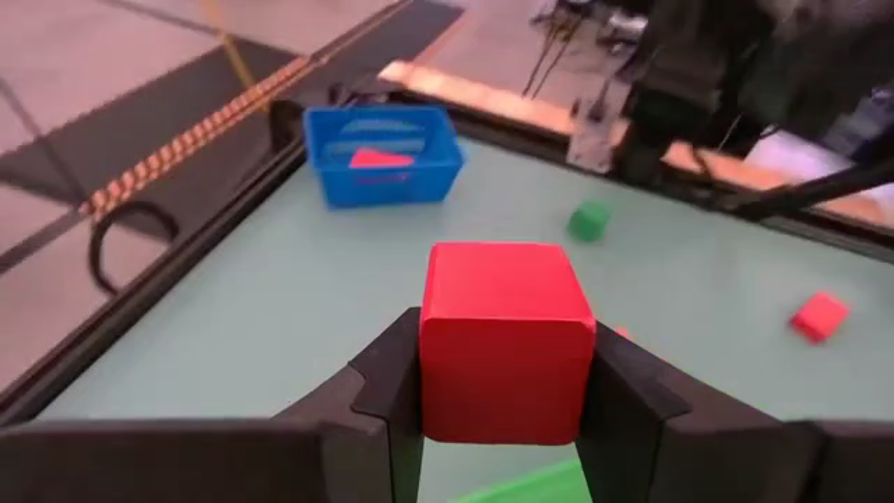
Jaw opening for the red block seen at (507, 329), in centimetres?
about 3.1 centimetres
